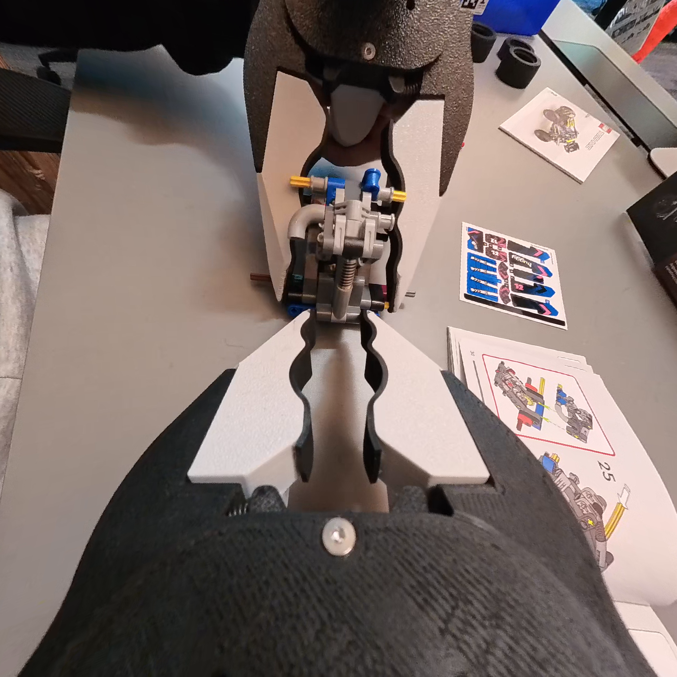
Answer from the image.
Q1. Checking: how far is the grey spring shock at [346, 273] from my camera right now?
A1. 0.127 m

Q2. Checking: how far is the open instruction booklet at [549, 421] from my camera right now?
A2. 0.159 m

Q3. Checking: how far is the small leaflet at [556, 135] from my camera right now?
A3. 0.317 m

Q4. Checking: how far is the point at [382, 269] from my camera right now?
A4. 0.202 m

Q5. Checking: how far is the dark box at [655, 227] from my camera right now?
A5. 0.254 m

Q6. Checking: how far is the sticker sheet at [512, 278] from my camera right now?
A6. 0.221 m

